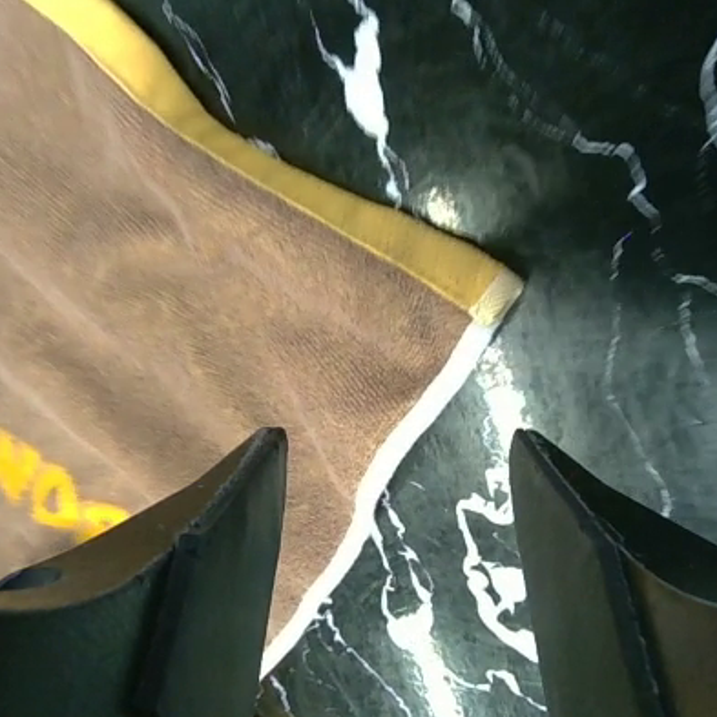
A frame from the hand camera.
Question: Is the separation between the brown towel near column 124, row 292 and the tool tip below 100 millimetres?
(1) Yes (2) No
Answer: 2

